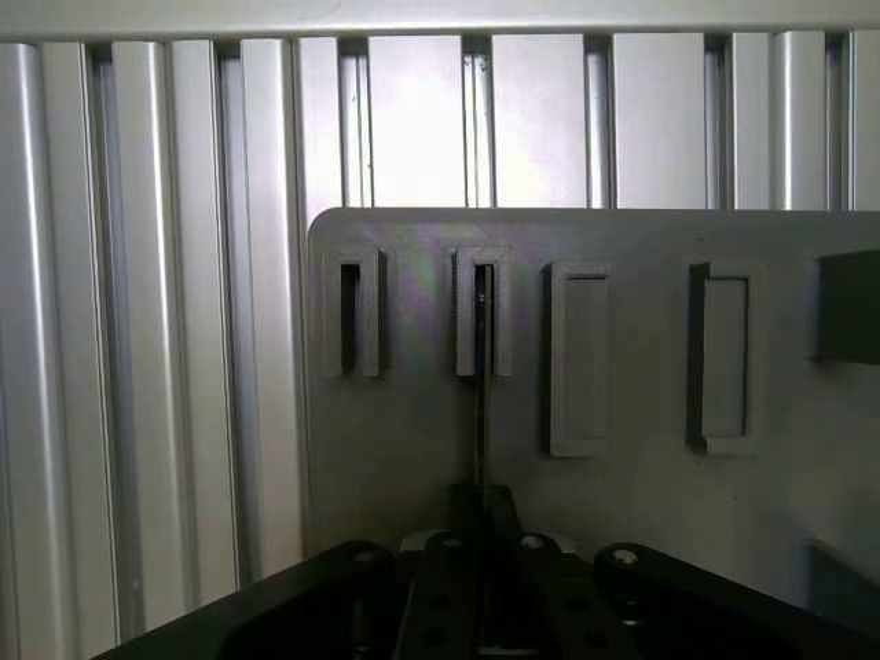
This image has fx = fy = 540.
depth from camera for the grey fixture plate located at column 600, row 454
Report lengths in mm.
163 mm
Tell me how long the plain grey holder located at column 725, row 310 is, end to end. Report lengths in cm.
5.8 cm
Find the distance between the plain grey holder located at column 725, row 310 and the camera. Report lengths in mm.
163 mm
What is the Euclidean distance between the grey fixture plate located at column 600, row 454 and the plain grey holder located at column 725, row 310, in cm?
5.8 cm
